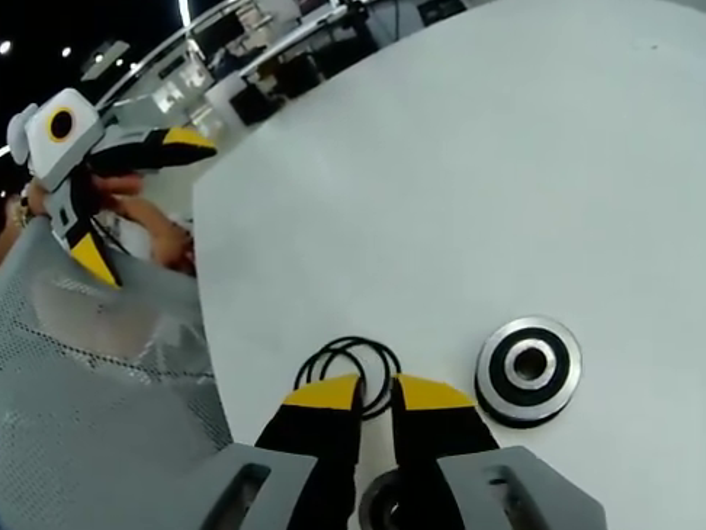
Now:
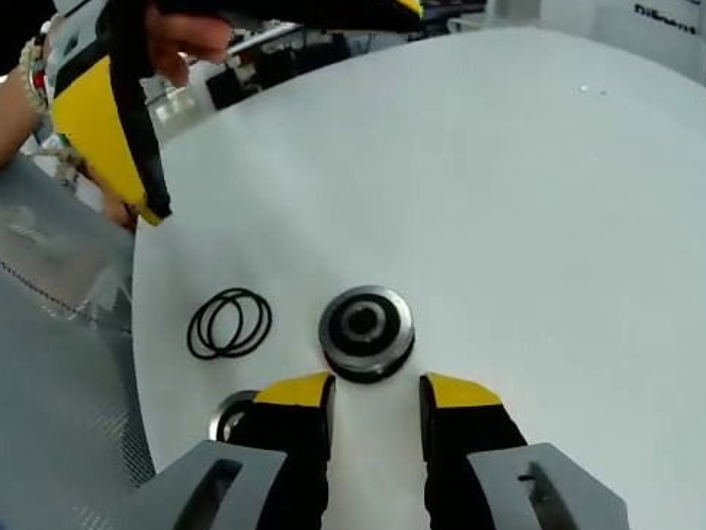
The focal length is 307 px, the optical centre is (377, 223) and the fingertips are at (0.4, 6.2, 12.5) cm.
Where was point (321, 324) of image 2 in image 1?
[478, 368]
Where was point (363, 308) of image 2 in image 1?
[528, 348]
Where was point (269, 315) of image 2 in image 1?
[396, 364]
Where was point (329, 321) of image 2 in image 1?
[488, 365]
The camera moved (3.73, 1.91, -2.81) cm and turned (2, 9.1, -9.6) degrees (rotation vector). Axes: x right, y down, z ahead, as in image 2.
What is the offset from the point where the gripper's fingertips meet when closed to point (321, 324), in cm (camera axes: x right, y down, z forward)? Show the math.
Match in image 1: (478, 368)
Lens distortion: too large to triangulate
Depth by eye ≈ 13.2 cm
Right of the camera ≈ -2.5 cm
Down from the camera ≈ 4.6 cm
Offset = (right, down, depth) - fingertips = (-2.5, 4.6, 13.2) - (0.4, 6.2, 12.5) = (-2.9, -1.6, 0.7) cm
Between the fingers? maybe
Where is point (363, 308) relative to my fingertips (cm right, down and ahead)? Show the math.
Match in image 1: (528, 348)
Lens distortion: too large to triangulate
Depth by eye ≈ 13.2 cm
Right of the camera = (x - centre x) × depth / focal length = (363 - 377) × 13.2 / 307 = -0.6 cm
Down from the camera = (y - centre y) × depth / focal length = (308 - 223) × 13.2 / 307 = 3.7 cm
Offset = (right, down, depth) - fingertips = (-0.6, 3.7, 13.2) - (0.4, 6.2, 12.5) = (-1.0, -2.5, 0.7) cm
Between the fingers? no
